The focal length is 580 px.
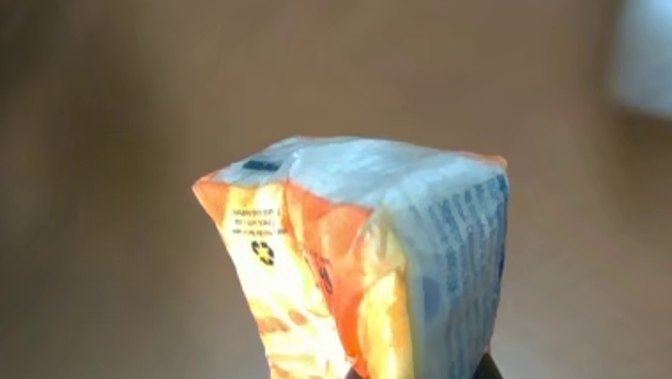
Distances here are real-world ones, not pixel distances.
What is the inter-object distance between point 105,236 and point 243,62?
12.7 centimetres

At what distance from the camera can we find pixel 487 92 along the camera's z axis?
252 mm

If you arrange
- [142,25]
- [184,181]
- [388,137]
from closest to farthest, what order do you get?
[388,137]
[184,181]
[142,25]

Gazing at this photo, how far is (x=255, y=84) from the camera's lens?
1.008 feet

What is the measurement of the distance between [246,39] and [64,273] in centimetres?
17.2

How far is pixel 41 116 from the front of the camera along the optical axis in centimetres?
37.4

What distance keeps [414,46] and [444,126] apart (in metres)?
0.042

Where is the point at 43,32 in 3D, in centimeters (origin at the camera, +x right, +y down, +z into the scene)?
(-18.0, -9.7, 38.2)

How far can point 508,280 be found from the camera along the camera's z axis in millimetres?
239

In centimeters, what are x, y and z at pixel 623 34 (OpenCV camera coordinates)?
(12.1, -6.5, 22.8)

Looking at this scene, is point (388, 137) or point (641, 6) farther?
point (388, 137)

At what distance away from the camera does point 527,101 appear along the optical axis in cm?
24.3

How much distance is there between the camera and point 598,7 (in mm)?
234

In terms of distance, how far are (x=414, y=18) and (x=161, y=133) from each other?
0.505ft

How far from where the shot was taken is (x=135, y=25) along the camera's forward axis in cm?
34.9

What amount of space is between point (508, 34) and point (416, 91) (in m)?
0.049

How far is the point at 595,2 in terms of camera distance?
0.771 feet

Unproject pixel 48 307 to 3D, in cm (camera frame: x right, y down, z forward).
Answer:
(-16.5, 6.8, 35.4)

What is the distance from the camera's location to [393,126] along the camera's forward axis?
27.0 cm

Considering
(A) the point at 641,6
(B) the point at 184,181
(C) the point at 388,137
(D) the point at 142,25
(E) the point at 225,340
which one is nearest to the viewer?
(A) the point at 641,6

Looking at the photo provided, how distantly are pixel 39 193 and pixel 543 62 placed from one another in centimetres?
30.0

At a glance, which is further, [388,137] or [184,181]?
[184,181]

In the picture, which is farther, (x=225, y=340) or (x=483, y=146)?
(x=225, y=340)
